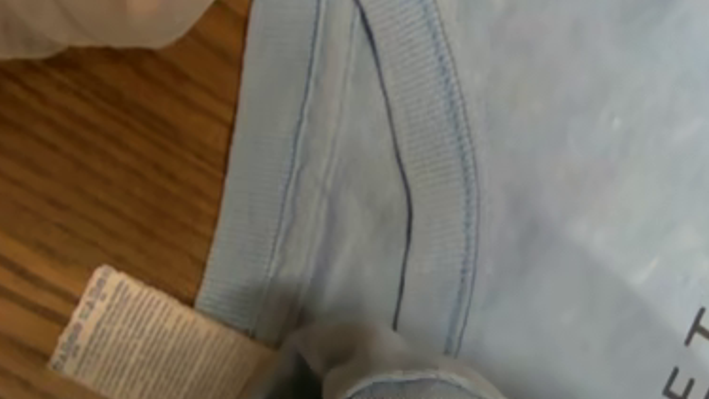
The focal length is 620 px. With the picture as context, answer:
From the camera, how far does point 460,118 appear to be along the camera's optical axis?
152 millimetres

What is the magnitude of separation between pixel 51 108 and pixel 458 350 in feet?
0.358

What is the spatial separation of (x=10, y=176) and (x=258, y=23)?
0.211 ft

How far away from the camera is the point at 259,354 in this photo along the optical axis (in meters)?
0.143

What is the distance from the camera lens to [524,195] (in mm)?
153

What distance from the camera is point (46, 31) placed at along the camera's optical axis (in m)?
0.099

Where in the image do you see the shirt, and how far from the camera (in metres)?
(619, 140), 0.157 metres

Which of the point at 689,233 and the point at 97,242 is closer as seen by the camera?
the point at 97,242

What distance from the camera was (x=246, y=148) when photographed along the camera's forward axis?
14.4 cm

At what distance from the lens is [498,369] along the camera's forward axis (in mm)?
151

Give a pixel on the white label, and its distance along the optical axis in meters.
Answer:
[155, 352], 0.140 meters

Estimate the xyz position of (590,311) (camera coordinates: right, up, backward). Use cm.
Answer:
(6.1, -2.9, -15.5)

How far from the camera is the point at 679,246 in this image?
0.523 ft

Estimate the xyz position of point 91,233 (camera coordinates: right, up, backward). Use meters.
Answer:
(-0.059, -0.008, -0.139)

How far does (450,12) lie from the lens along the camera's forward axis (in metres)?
0.152

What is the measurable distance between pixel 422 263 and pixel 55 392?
89mm

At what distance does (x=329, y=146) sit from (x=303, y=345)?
0.153 ft
